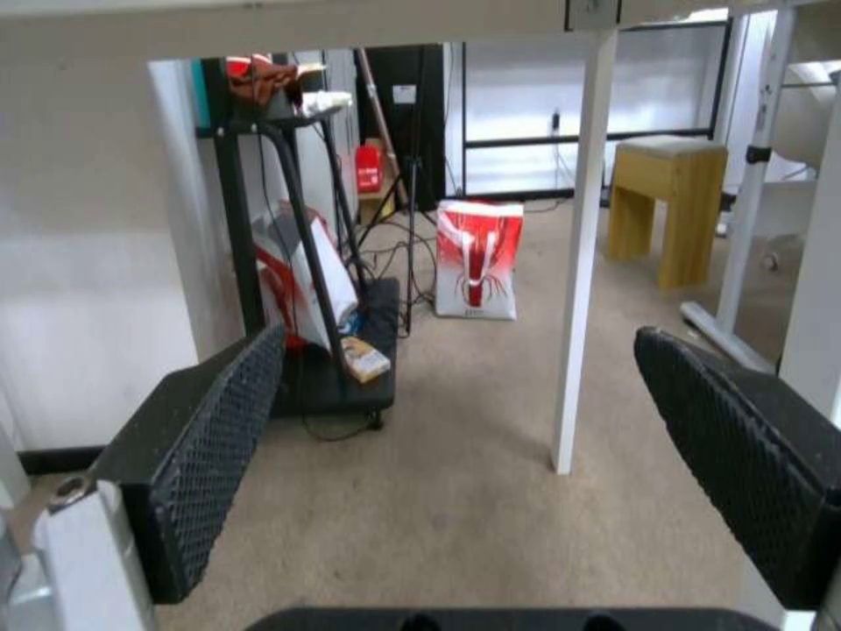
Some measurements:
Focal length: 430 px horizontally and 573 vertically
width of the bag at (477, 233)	0.27 meters
